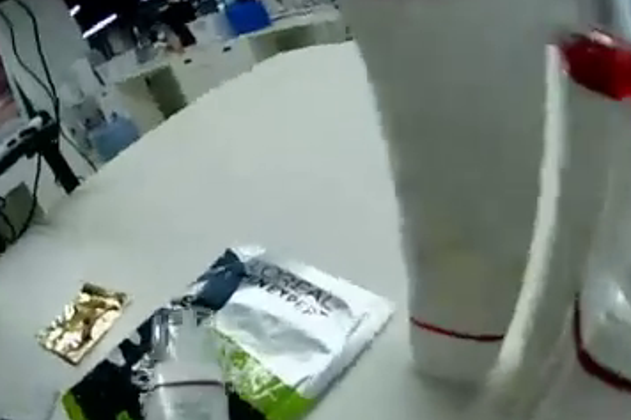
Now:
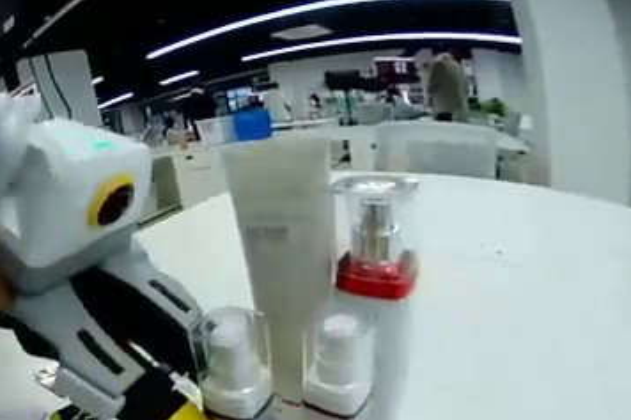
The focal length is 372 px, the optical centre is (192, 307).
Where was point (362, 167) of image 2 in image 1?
hidden
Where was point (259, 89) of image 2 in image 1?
out of view
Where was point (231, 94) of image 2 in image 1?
out of view
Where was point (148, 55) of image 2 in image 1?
out of view
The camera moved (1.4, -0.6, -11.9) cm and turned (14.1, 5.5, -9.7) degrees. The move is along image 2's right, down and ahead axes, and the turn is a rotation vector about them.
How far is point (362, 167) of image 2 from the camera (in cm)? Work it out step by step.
Same point in image 1: hidden, so can't triangulate
Depth by eye ≈ 201.6 cm
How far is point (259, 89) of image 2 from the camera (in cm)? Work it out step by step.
Same point in image 1: out of view, so can't triangulate
Depth by eye ≈ 488.5 cm
